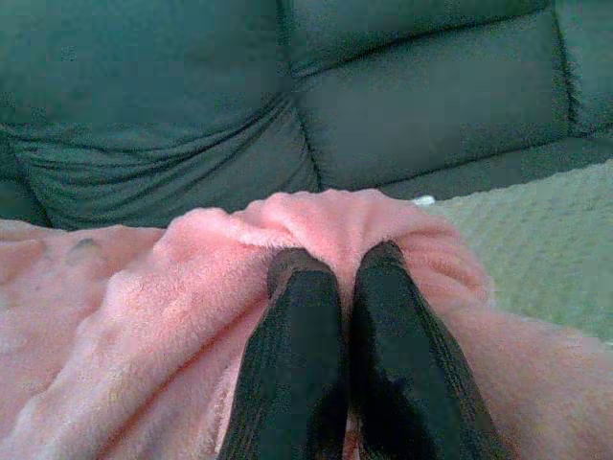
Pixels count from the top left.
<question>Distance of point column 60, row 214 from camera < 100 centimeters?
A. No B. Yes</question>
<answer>B.</answer>
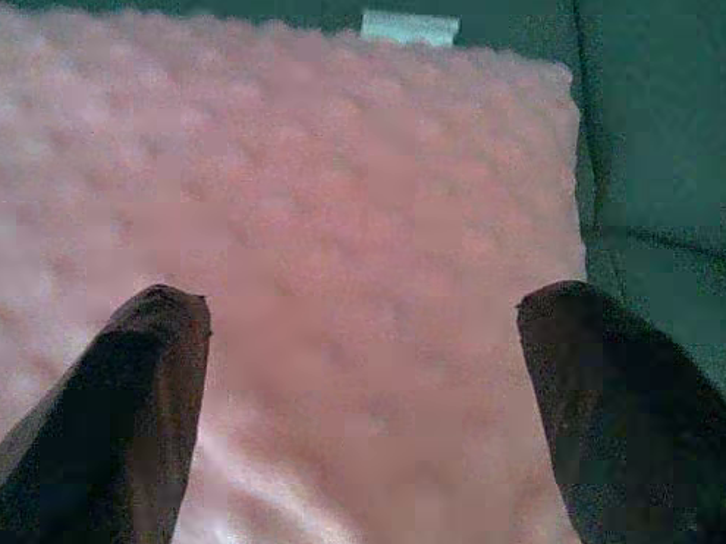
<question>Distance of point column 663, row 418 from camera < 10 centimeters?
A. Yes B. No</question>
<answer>A.</answer>
